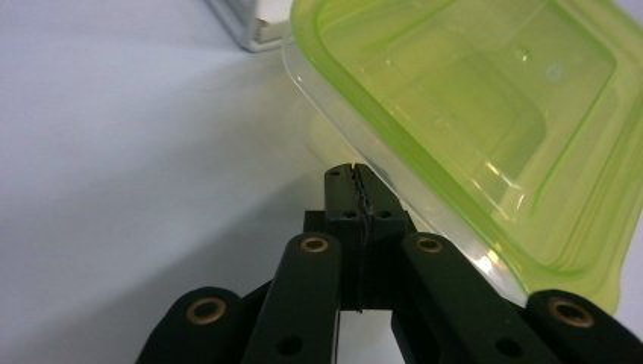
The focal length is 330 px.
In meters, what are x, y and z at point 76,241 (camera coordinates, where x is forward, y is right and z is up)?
(0.096, -0.072, -0.018)

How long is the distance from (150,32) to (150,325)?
10.9 cm

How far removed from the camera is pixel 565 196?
165mm

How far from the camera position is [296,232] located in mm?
116

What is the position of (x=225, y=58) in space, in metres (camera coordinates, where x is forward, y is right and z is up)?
(0.136, -0.040, 0.052)

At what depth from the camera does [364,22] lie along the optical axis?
0.17m

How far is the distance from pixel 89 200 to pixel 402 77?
14.2 centimetres

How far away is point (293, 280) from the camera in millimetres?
62

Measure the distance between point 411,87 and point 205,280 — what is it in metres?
0.13

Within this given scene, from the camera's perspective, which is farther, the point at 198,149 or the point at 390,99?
the point at 390,99

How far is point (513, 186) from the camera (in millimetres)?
156

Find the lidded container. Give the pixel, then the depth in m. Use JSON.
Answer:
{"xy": [462, 129], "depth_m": 0.161}

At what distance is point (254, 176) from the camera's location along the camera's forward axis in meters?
0.12

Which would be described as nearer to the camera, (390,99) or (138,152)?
(138,152)

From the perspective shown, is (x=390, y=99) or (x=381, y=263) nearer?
(x=381, y=263)

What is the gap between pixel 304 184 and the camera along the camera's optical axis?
0.12m

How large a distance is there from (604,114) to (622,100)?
0.97 inches

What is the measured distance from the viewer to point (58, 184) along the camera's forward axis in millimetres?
101
